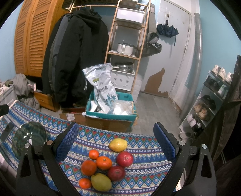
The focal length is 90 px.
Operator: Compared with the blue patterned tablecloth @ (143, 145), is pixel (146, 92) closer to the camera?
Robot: no
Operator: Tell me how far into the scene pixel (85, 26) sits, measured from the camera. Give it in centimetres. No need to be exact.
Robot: 51 centimetres
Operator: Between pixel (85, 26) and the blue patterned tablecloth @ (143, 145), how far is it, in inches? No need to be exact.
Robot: 33 inches
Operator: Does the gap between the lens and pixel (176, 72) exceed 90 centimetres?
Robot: yes
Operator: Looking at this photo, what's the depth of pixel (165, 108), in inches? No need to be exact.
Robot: 57 inches
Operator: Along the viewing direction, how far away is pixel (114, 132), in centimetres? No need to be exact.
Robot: 44 centimetres
